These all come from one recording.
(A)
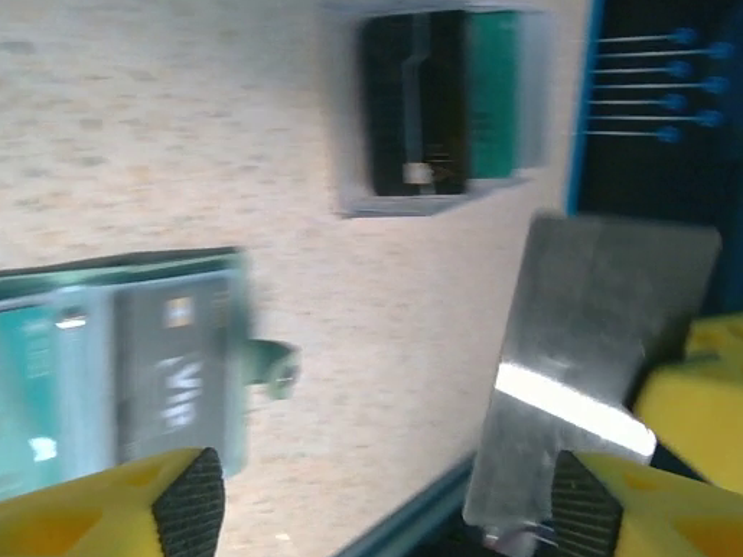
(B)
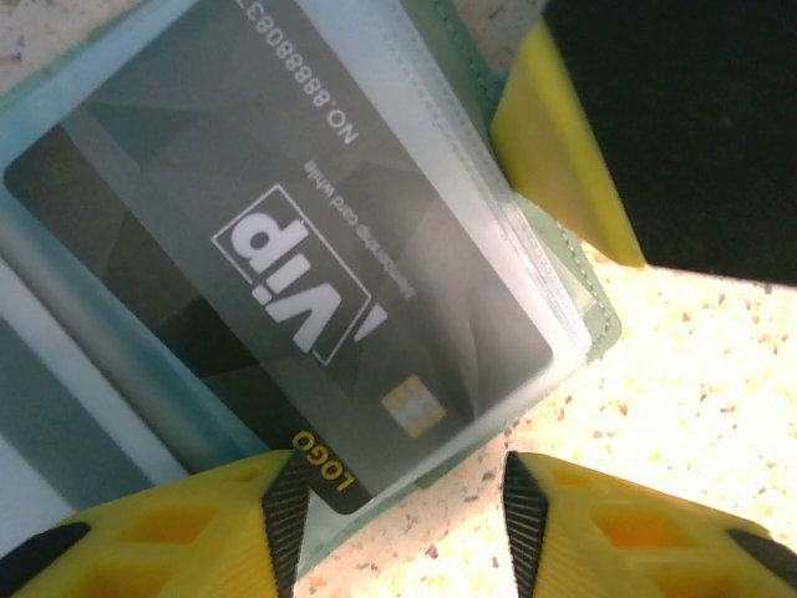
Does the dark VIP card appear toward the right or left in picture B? left
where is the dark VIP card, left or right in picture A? left
